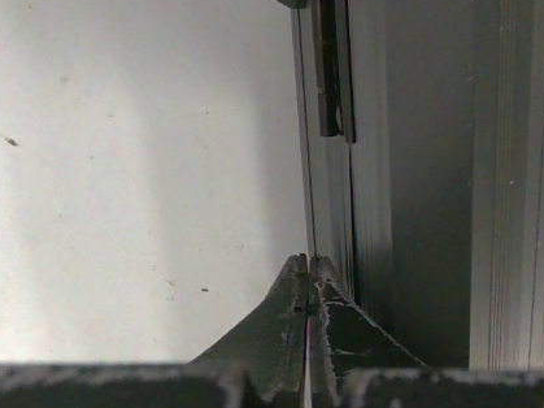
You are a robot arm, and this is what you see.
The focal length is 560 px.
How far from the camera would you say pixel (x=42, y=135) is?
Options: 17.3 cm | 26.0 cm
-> 17.3 cm
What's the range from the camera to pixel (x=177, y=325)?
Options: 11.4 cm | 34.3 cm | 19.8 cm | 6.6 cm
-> 19.8 cm
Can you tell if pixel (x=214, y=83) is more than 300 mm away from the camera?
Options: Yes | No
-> No
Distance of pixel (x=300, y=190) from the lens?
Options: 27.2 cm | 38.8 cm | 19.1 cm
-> 19.1 cm
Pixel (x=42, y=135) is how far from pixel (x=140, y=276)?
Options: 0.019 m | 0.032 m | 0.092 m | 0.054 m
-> 0.054 m
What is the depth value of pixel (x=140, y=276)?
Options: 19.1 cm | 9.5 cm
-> 19.1 cm
